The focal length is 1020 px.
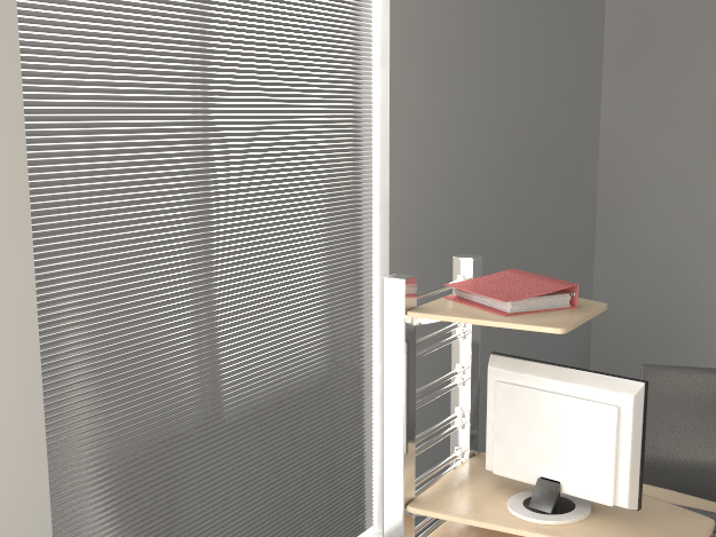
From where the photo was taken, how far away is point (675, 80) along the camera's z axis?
22.4 feet

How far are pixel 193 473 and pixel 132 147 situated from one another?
1158 millimetres

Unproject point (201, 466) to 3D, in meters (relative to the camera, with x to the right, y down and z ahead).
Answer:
(-0.55, 0.70, 3.63)

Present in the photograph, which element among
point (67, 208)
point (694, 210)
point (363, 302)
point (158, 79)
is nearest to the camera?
point (67, 208)

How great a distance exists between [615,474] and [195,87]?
185 cm

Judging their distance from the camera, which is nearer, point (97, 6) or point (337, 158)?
point (97, 6)

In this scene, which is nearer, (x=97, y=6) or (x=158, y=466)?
(x=97, y=6)

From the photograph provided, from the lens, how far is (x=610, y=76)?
7.04 metres

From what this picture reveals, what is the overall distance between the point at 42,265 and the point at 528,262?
370cm

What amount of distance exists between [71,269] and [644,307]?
16.4 feet

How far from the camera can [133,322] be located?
3.28 meters

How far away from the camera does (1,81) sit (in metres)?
2.70

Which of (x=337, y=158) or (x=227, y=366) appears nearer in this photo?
(x=227, y=366)

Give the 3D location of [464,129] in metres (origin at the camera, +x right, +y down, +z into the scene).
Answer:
(0.54, -0.70, 5.15)

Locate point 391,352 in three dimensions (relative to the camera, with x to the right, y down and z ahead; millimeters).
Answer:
(96, 240, 2913)

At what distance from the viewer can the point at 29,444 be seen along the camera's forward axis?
2854mm

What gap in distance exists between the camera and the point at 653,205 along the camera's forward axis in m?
7.00

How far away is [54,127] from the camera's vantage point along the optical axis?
9.66ft

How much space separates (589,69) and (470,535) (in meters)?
4.45

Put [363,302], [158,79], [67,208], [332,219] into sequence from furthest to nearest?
1. [363,302]
2. [332,219]
3. [158,79]
4. [67,208]

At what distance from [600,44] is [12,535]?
5412 mm

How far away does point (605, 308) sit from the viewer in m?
2.94

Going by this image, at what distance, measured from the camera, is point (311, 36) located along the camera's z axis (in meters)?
4.03
